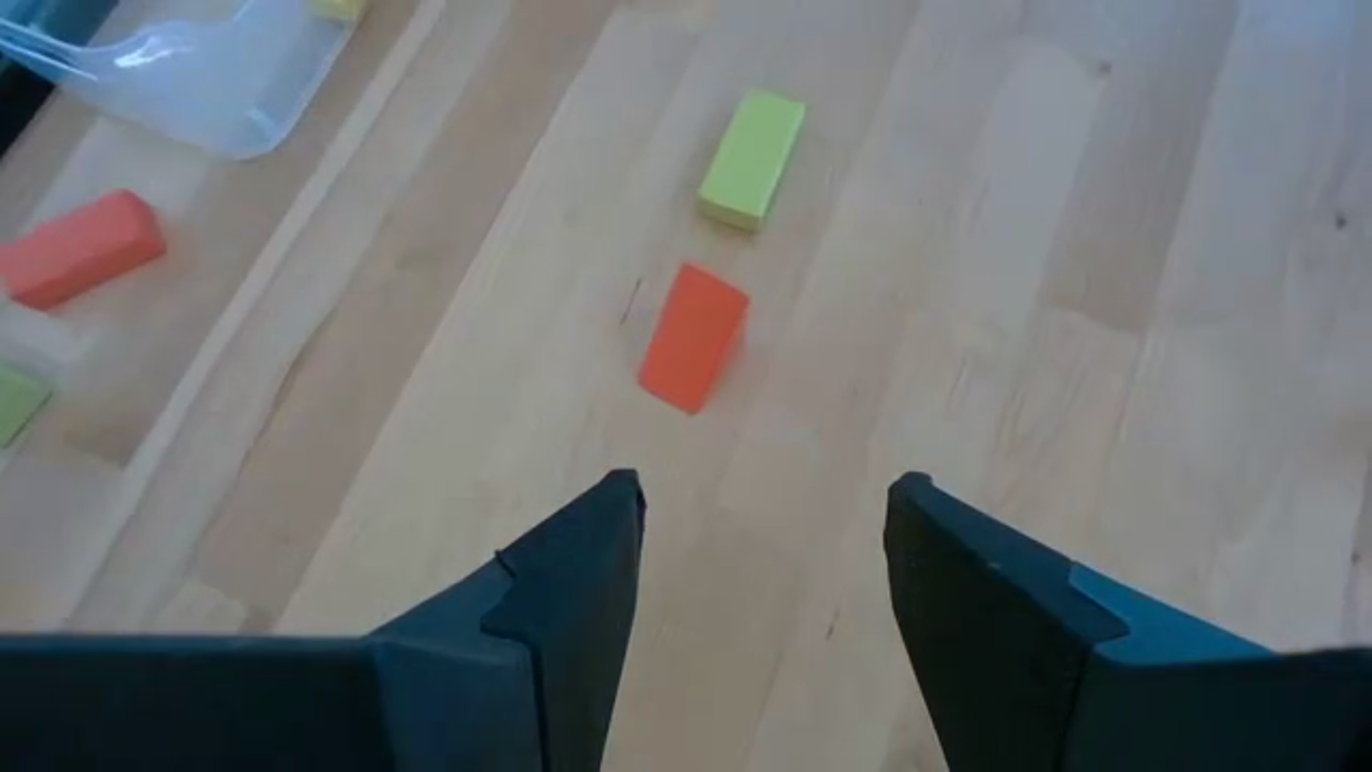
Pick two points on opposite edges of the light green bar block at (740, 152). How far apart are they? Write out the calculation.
Real size: about 3.2 cm
Edges: (718, 142), (783, 171)
Size in pixels = sqrt((783 - 718)^2 + (171 - 142)^2) = 71 px
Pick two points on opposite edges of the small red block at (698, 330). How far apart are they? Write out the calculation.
Real size: about 5.5 cm
Edges: (668, 402), (720, 280)
Size in pixels = sqrt((720 - 668)^2 + (402 - 280)^2) = 133 px
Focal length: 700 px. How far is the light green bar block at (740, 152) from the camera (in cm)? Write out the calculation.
Distance = focal length * real size / size in pixels = 700 * 3.2 / 71 = 31.5 cm
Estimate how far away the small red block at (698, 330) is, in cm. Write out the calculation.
Distance = focal length * real size / size in pixels = 700 * 5.5 / 133 = 28.9 cm
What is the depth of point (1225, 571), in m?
0.271
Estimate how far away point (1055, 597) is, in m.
0.066
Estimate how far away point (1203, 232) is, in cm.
31.1
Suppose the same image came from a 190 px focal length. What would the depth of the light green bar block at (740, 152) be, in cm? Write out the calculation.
Distance = focal length * real size / size in pixels = 190 * 3.2 / 71 = 8.6 cm
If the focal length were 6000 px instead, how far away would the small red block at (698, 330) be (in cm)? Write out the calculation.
Distance = focal length * real size / size in pixels = 6000 * 5.5 / 133 = 248.1 cm
